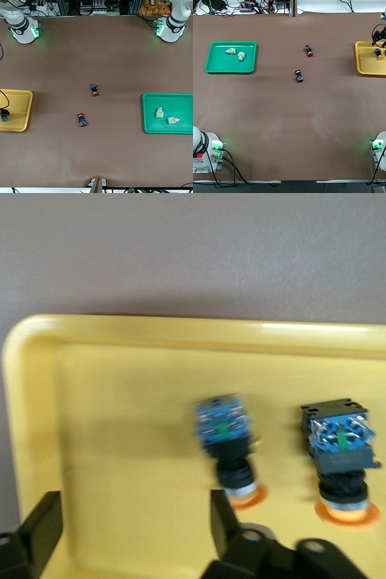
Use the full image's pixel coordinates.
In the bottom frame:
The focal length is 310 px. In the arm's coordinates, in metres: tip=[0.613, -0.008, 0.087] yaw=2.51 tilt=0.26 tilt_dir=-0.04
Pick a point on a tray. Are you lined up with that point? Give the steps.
Tray: pixel (139, 330)
Where the gripper would land: (166, 433)
Offset right in the picture ≈ -0.012 m
Offset up in the picture ≈ 0.084 m
Picture right, in the arm's axes = (cos(yaw), sin(yaw)) = (cos(2.51), sin(2.51)) = (-0.807, 0.590)
Picture up, in the arm's axes = (-sin(yaw), cos(yaw)) = (-0.590, -0.807)
Move = offset right * picture right + offset up * picture up = -0.012 * (-0.807, 0.590) + 0.084 * (-0.590, -0.807) = (-0.040, -0.075) m
Goal = tip + move = (0.613, -0.008) + (-0.040, -0.075) = (0.573, -0.083) m
Distance to move = sqrt((-0.040)^2 + (-0.075)^2) = 0.085 m
Lined up (within 0.02 m)? 0.085 >= 0.02, so no
